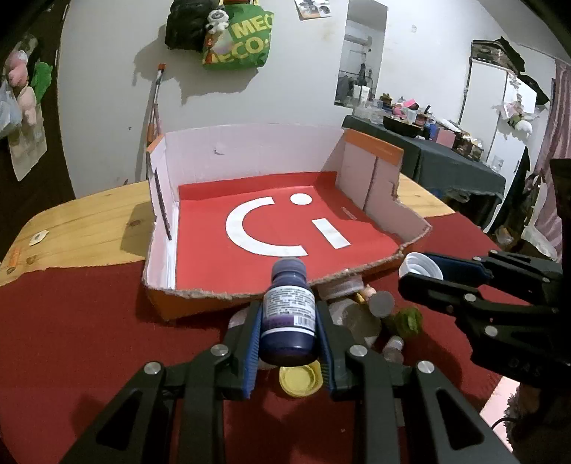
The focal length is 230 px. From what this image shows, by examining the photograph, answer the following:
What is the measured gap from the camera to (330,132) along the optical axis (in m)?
0.335

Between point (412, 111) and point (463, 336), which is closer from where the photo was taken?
point (463, 336)

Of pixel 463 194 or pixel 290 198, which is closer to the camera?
pixel 290 198

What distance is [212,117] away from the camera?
3.676ft

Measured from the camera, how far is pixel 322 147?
0.345 metres

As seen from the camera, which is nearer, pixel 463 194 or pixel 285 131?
pixel 285 131

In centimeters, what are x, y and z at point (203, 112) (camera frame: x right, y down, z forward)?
(-45.2, -67.7, 108.6)

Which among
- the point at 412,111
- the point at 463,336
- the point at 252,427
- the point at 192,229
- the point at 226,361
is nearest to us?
the point at 226,361

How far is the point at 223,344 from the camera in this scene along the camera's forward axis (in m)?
0.082

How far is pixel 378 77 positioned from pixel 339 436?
165.2 cm

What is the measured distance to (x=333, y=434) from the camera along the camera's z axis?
103 mm

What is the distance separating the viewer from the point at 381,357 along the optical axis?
0.068 metres

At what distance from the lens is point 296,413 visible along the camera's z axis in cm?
11.6

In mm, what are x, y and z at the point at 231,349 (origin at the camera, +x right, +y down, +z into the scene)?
(-21, 45, 78)

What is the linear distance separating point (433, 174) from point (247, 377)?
3.654ft

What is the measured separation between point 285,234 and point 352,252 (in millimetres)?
80

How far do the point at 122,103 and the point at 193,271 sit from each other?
1.317 m

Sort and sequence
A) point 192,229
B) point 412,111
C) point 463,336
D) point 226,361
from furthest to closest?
point 412,111 > point 192,229 > point 463,336 > point 226,361

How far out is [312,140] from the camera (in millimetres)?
335

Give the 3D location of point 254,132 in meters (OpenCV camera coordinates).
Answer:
(-0.044, -0.143, 0.303)

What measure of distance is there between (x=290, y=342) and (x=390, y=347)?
0.351 ft

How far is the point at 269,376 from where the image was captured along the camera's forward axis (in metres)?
0.138

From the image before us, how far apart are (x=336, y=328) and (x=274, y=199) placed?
0.265 meters
